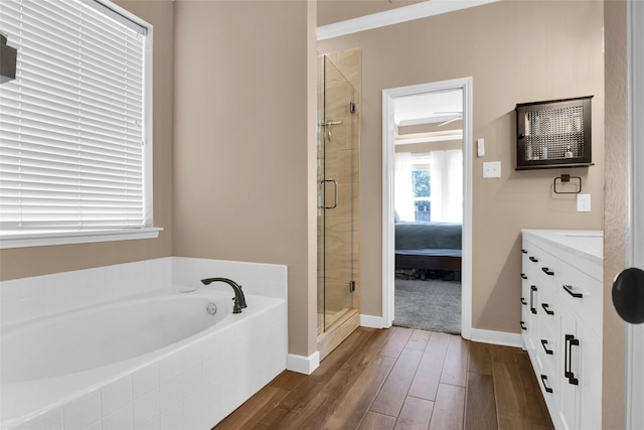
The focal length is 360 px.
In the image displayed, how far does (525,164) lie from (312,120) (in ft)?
5.27

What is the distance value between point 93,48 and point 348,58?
1996mm

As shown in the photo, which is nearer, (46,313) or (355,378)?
(46,313)

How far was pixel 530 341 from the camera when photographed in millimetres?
2256

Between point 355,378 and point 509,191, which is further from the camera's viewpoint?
point 509,191

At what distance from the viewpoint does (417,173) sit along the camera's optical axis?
27.1ft

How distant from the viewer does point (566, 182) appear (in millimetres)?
2576

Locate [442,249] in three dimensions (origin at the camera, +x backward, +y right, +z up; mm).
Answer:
(-5219, 1755, -499)

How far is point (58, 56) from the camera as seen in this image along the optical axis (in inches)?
75.0

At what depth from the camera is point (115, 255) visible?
2.23 meters

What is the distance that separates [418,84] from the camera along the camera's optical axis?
3.00 metres

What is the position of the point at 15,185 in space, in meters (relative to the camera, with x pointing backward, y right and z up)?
(-1.74, -1.49, 0.14)

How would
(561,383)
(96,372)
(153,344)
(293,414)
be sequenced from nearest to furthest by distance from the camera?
1. (96,372)
2. (561,383)
3. (293,414)
4. (153,344)

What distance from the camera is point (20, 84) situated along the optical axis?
5.73 ft

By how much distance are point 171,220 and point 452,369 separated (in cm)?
220

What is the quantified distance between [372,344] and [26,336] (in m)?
2.09

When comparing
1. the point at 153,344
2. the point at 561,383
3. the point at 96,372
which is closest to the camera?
the point at 96,372

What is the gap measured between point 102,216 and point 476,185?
8.62 feet

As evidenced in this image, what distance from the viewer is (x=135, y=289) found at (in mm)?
2344

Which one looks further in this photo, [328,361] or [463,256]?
[463,256]

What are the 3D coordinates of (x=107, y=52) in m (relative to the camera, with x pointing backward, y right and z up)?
(-2.17, -1.30, 0.98)

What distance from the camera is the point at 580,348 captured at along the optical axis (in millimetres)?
1233

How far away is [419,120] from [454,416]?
22.1 feet
